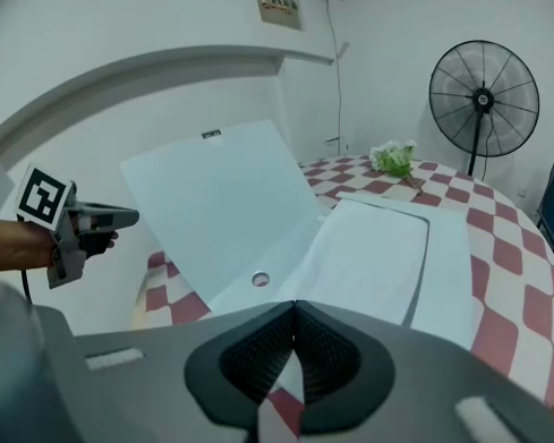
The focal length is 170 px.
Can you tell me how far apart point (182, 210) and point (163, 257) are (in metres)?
0.245

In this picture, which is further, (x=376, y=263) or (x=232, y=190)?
(x=232, y=190)

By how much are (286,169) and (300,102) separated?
1192 mm

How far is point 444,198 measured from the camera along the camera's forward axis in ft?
1.001

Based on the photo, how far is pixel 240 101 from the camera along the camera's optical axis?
1.004m

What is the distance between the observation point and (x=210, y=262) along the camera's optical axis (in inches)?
9.74

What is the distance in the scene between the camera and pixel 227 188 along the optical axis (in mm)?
282

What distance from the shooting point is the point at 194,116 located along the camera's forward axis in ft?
2.831

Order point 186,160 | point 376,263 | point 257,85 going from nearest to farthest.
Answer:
point 376,263 → point 186,160 → point 257,85

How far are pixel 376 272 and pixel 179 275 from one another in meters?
0.357

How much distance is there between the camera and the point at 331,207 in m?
0.399

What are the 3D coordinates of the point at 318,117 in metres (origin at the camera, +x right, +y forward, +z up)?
(0.357, 1.358, 0.929)

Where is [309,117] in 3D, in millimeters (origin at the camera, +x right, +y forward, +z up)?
(264, 1305, 885)

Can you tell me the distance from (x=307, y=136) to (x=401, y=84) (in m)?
0.946

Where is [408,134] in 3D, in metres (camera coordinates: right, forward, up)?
(1.139, 1.161, 0.774)

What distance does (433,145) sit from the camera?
41.07 inches

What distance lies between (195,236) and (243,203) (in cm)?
9.5

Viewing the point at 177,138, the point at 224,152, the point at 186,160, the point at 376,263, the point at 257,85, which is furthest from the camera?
the point at 257,85

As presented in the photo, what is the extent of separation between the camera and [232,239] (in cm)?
27.2

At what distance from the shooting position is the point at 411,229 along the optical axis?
19.5 cm

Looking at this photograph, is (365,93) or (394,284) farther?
(365,93)

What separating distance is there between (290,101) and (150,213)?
1.359 meters

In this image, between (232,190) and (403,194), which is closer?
(232,190)
